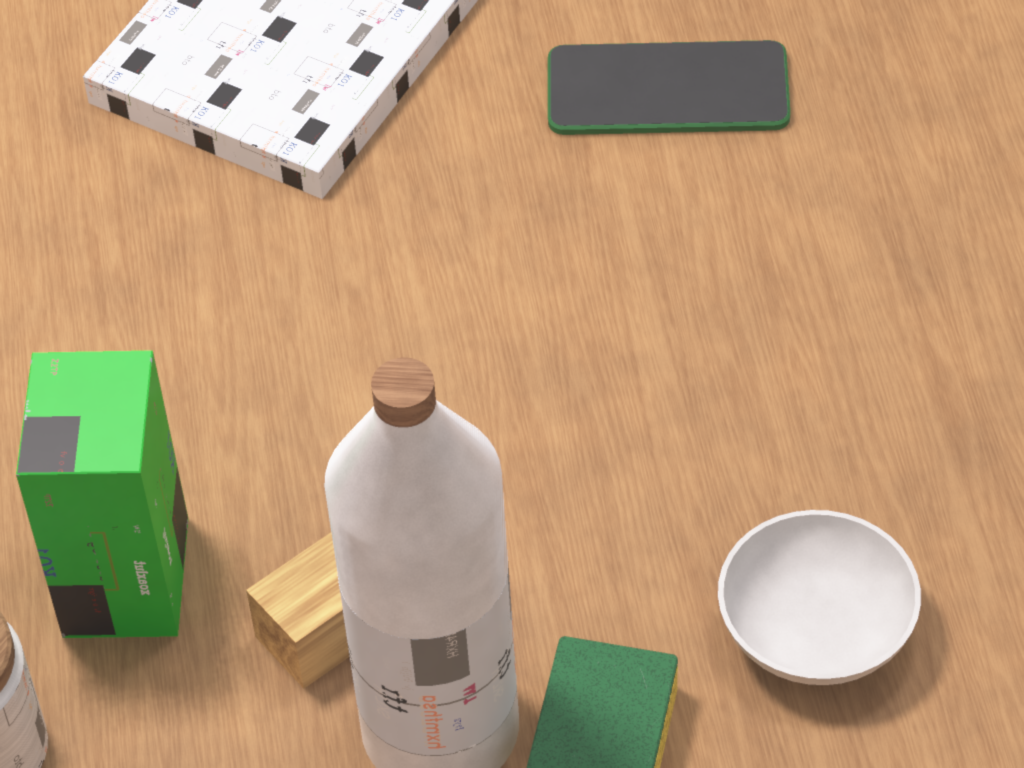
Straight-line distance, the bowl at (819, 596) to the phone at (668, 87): 40 cm.
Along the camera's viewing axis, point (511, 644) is 162 cm out.
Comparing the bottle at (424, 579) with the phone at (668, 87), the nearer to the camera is the bottle.
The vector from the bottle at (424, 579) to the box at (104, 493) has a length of 22 cm.
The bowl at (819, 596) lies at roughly 173 cm from the camera.
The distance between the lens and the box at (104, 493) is 163 cm.
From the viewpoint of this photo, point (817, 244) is 190 cm away.
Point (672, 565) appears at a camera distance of 175 cm.
